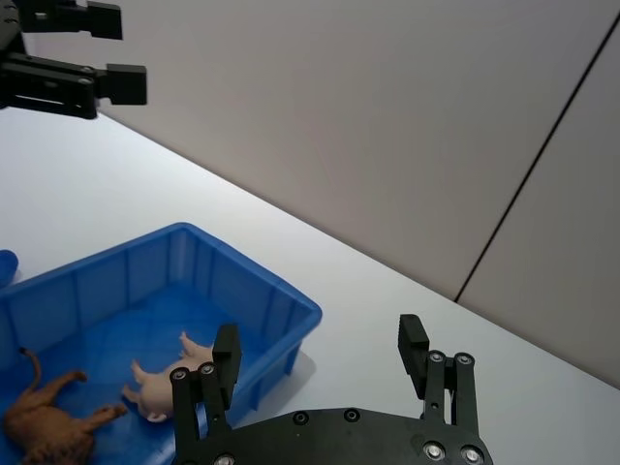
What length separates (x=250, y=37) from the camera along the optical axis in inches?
21.33

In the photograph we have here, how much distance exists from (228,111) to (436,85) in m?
0.327

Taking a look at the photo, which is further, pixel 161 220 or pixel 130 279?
pixel 161 220

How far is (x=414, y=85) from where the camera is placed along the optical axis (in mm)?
448

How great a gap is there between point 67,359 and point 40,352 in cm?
2.1

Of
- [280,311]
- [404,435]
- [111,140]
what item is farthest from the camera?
[111,140]

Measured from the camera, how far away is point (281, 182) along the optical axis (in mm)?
599

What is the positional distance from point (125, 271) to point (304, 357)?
0.182 metres

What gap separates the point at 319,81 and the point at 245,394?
0.403 m

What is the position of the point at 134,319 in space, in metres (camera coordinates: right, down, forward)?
(-0.159, 0.079, 0.347)

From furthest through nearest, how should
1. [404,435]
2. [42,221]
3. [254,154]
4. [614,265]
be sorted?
[254,154], [42,221], [614,265], [404,435]

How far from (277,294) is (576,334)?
35.8cm

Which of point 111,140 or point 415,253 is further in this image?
point 111,140

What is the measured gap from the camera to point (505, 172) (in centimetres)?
42.4

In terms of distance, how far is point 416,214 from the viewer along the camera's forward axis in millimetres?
498

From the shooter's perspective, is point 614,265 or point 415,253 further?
point 415,253

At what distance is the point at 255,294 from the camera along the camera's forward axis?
1.152 ft

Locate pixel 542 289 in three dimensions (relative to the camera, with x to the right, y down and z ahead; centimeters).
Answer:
(27.4, 6.6, 44.2)

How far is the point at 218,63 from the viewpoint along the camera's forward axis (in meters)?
0.585

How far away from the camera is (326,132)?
1.742 ft

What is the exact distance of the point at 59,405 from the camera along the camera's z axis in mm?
270

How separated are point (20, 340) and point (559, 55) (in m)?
0.527

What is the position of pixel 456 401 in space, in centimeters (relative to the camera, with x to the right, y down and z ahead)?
(5.2, 5.9, 13.3)
